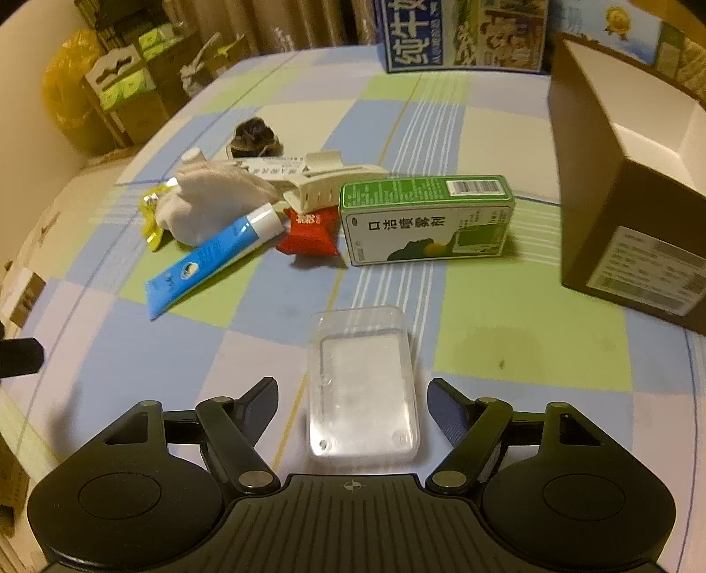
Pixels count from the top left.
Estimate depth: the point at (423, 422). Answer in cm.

18.0 centimetres

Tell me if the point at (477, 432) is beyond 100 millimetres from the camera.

no

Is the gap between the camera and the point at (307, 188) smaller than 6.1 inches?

no

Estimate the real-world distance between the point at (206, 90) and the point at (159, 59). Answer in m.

0.662 metres

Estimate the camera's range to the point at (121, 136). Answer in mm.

1041 millimetres

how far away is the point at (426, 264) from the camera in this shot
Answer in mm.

238 millimetres

